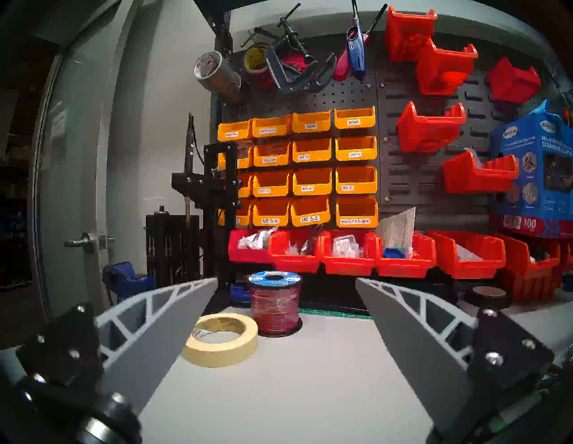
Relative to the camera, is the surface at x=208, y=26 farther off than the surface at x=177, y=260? Yes
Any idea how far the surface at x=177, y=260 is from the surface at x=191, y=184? About 20.2 centimetres
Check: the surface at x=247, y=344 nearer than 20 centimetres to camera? No
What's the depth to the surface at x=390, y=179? About 53.4 centimetres
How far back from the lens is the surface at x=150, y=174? About 87.1 centimetres
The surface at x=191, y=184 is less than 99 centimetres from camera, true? Yes
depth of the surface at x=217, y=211 About 54.6 centimetres
